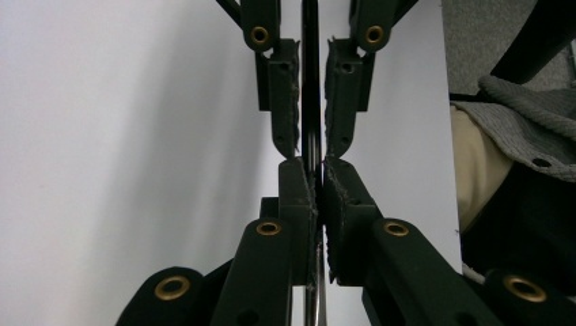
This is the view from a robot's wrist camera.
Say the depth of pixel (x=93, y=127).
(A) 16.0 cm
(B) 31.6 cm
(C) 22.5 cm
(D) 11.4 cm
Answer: C
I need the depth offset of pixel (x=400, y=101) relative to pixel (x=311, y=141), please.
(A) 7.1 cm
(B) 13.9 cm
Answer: B
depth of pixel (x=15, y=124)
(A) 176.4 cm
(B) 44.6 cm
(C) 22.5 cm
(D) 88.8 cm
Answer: C
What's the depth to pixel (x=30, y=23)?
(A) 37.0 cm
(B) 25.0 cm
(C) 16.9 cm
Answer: B
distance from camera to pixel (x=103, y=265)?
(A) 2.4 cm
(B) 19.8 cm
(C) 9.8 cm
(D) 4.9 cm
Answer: B
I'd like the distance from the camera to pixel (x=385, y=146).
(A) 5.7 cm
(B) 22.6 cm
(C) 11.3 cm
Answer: B
